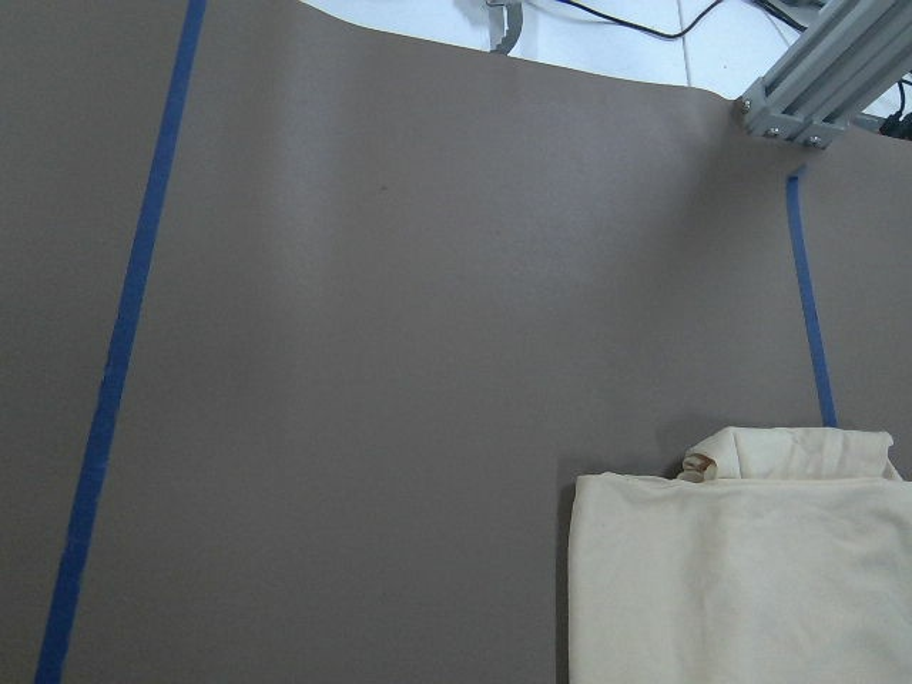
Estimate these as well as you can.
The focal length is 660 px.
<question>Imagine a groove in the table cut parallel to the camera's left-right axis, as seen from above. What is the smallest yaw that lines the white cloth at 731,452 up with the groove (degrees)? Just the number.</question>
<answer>2</answer>
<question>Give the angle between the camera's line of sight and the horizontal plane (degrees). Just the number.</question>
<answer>65</answer>
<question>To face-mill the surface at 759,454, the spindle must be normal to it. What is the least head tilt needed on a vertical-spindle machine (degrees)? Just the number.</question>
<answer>18</answer>
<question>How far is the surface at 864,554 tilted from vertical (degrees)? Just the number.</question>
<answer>89</answer>
